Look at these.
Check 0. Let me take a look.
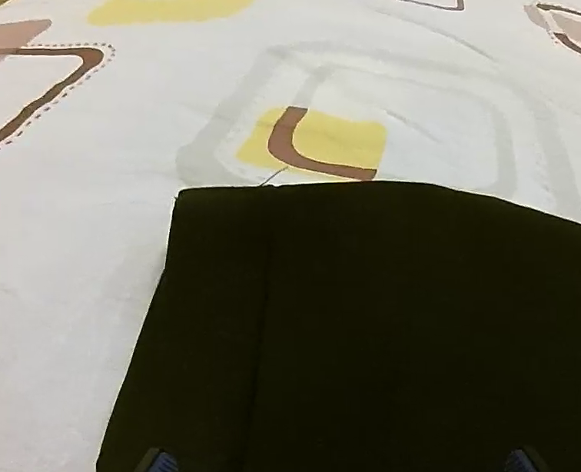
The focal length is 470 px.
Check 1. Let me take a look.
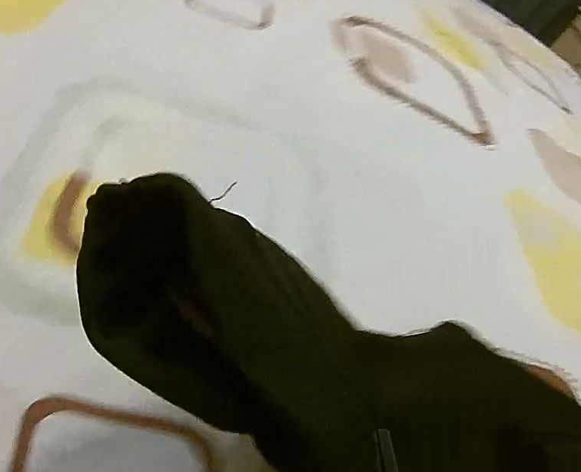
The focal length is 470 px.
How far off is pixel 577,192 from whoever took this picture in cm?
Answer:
69.7
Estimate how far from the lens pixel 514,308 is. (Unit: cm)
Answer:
41.9
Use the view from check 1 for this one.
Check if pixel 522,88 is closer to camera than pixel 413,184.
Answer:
no
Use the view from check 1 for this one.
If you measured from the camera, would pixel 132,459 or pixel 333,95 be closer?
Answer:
pixel 132,459
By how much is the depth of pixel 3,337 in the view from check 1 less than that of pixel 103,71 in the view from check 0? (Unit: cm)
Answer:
16.1
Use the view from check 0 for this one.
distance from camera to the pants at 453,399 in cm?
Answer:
14.3
